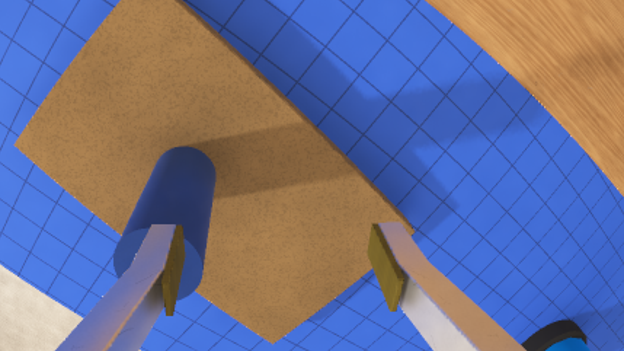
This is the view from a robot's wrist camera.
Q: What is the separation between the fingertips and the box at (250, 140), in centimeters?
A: 9.7 cm
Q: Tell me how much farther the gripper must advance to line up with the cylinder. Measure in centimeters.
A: 3.1 cm
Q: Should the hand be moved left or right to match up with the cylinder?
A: Left
